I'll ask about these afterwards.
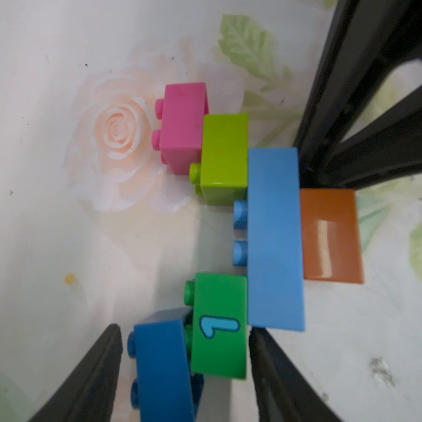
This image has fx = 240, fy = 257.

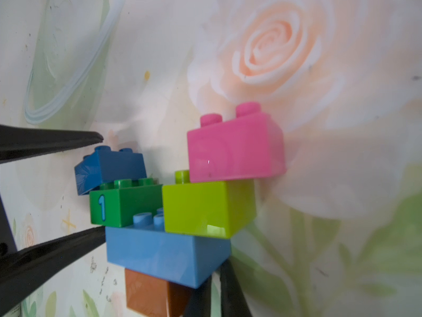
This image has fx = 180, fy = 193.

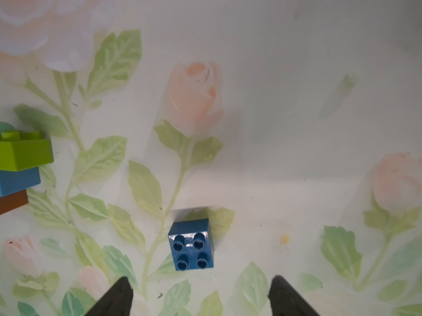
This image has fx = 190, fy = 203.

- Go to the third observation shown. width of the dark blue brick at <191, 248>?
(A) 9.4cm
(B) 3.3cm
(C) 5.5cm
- (B)
